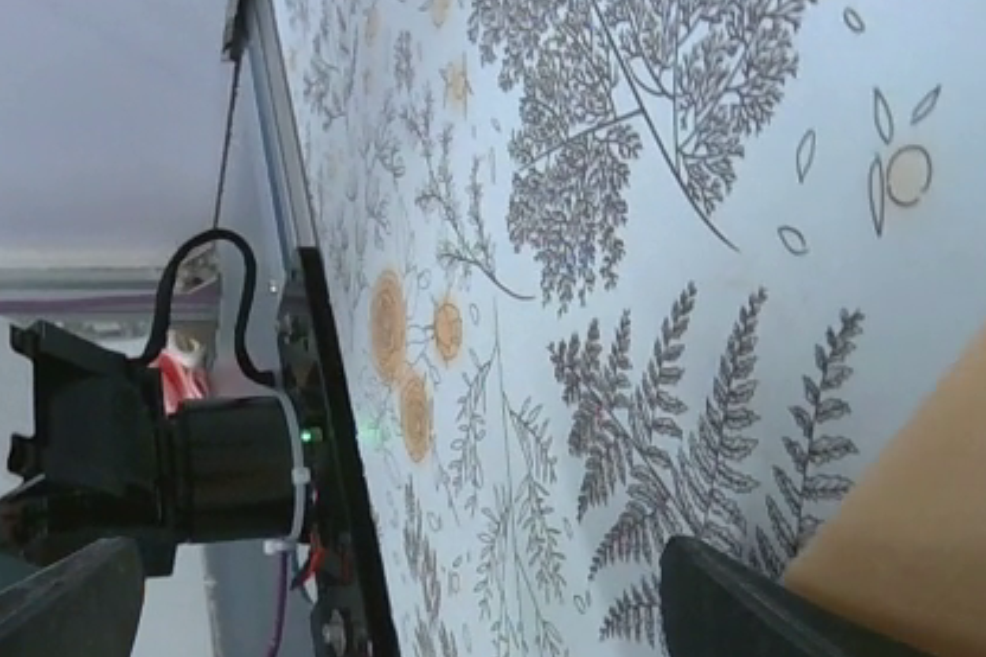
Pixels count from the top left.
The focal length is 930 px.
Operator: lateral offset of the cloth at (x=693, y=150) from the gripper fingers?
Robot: Right 5.1 centimeters
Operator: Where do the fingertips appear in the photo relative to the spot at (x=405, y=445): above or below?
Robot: Below
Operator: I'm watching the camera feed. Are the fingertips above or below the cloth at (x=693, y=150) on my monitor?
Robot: Below
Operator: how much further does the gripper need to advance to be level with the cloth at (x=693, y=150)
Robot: Approx. 6.0 centimeters
